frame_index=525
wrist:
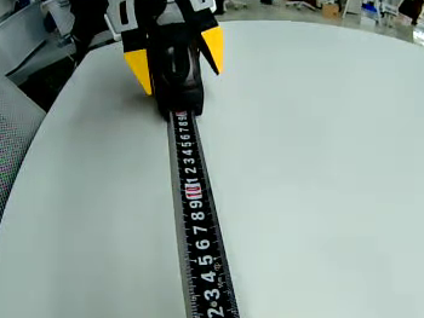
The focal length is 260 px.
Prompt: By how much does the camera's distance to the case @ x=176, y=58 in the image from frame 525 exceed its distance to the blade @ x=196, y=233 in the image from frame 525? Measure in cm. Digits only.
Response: 8.3

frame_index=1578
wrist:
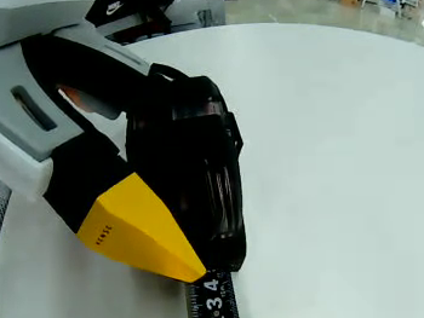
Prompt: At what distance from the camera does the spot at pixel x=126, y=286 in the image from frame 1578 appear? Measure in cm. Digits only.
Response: 13.2

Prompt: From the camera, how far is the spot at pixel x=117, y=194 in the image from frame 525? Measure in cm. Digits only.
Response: 18.1

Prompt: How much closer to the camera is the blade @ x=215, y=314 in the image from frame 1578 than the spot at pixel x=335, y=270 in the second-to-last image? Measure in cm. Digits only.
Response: 3.0

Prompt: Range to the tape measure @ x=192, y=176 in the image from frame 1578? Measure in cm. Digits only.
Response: 10.9

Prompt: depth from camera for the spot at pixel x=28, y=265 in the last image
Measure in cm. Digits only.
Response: 14.7

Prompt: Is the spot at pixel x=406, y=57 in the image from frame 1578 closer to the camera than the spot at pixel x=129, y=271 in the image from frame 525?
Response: no

